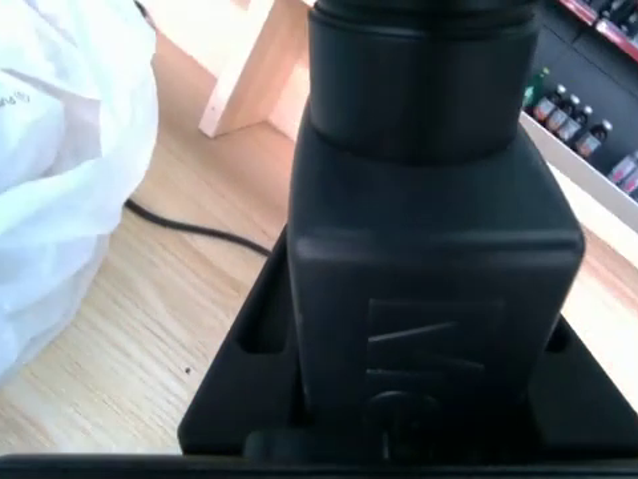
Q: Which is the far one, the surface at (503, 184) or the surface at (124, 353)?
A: the surface at (124, 353)
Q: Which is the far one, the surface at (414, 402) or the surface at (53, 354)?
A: the surface at (53, 354)
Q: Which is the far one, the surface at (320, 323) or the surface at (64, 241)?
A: the surface at (64, 241)
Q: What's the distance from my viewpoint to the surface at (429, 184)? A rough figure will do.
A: 6 centimeters
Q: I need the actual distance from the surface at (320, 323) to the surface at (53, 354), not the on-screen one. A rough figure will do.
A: 21 centimeters
